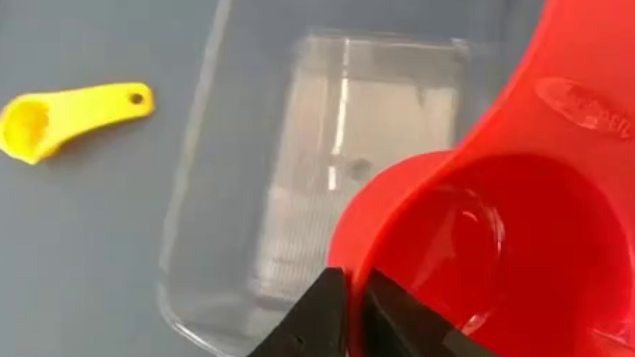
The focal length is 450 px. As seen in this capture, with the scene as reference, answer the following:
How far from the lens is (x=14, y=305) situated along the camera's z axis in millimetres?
364

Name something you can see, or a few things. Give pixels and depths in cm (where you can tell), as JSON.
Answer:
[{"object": "clear basket", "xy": [277, 205]}, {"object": "handle", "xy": [593, 79], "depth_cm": 10.2}]

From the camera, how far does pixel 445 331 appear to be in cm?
7.1

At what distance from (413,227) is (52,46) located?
412 millimetres

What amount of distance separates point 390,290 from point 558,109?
55 millimetres

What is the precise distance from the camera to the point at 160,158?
36.7 cm

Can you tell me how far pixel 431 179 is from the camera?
10.2 cm

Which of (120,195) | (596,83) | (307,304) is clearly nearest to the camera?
(307,304)

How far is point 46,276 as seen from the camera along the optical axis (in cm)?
36.4

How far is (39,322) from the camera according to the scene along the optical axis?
357 mm

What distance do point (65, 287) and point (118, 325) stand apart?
0.192 feet

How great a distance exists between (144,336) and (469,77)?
31.1 cm

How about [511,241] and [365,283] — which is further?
[511,241]

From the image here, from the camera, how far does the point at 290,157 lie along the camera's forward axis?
346 millimetres

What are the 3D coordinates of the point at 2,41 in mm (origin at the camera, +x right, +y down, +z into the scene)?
(-295, -128, 424)

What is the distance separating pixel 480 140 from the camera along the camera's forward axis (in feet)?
0.334

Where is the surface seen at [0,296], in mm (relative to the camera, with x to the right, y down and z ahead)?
(-268, 99, 368)

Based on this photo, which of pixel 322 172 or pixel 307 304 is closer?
pixel 307 304
